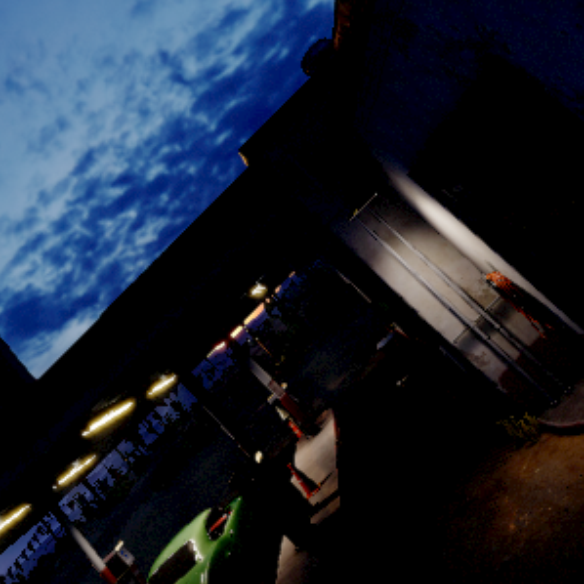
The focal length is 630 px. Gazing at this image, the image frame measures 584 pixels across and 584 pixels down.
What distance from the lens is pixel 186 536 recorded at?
12329mm

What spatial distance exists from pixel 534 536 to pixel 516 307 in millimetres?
2414

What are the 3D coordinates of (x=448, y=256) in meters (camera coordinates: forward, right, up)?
(8.42, 1.87, 0.50)

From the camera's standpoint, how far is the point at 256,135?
27.6 ft

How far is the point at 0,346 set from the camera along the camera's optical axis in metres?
10.9

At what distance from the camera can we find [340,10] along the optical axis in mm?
4212

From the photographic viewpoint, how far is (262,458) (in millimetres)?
12389

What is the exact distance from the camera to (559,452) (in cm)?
766

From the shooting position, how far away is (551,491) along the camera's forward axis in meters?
7.17

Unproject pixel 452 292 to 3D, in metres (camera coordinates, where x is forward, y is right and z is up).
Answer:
(8.43, 1.90, 0.06)

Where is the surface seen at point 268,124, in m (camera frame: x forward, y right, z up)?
(8.39, -0.35, 2.31)

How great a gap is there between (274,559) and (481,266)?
24.9 feet

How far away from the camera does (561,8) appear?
9.03 feet

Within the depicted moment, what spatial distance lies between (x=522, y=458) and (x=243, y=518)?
7.12m

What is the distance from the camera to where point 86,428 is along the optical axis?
459 inches

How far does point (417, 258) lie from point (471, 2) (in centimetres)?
538

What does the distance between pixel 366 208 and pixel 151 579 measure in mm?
8200

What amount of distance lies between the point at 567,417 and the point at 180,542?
756cm
